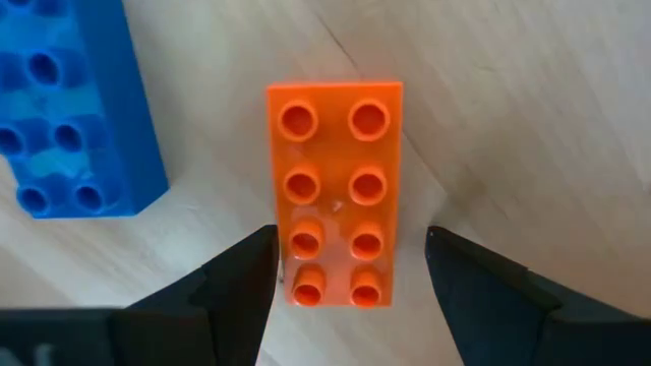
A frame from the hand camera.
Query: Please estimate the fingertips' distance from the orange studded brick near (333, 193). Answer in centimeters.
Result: about 2.7 centimeters
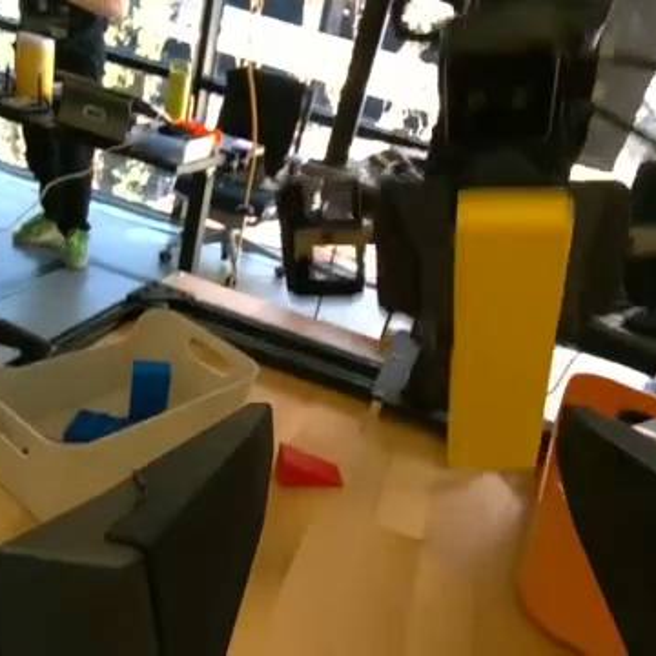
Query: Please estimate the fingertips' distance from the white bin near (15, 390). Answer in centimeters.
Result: about 44.6 centimeters
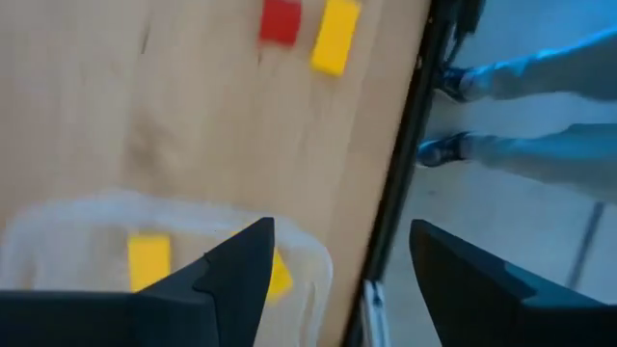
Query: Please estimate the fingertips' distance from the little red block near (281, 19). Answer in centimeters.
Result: about 23.0 centimeters
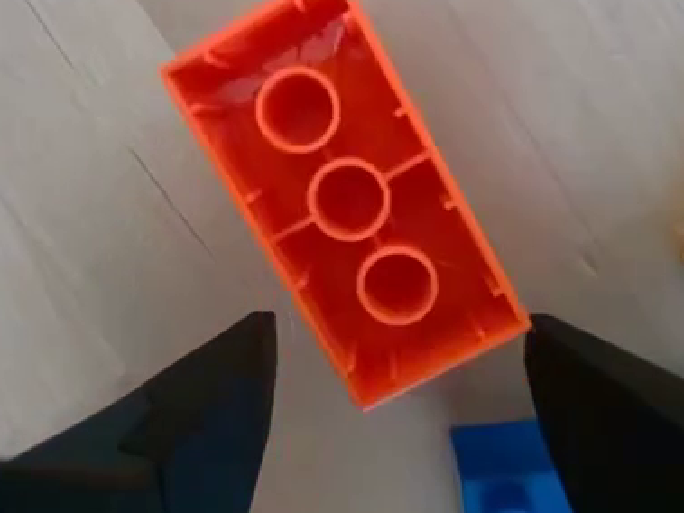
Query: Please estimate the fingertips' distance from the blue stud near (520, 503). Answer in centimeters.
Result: about 3.6 centimeters
